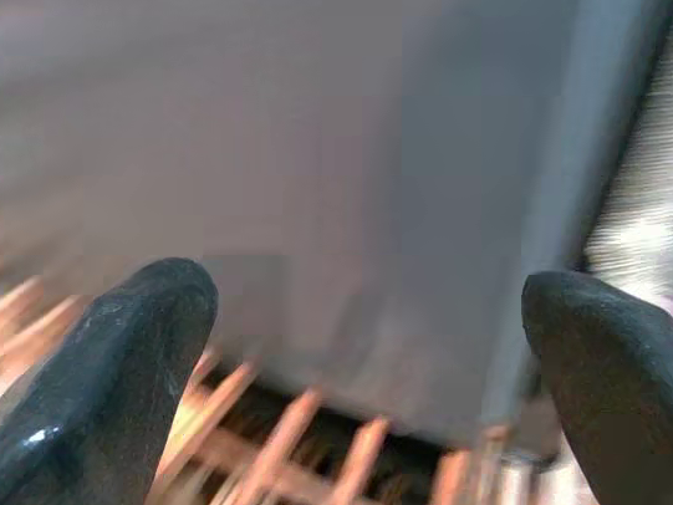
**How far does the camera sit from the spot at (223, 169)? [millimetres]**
About 219mm.

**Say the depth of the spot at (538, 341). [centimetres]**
About 9.7cm.

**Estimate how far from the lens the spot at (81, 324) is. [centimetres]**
About 6.8cm.

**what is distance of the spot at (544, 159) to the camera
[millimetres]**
About 165mm.

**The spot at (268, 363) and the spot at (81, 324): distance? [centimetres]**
About 22.4cm.

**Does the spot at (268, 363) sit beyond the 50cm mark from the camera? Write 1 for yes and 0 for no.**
0

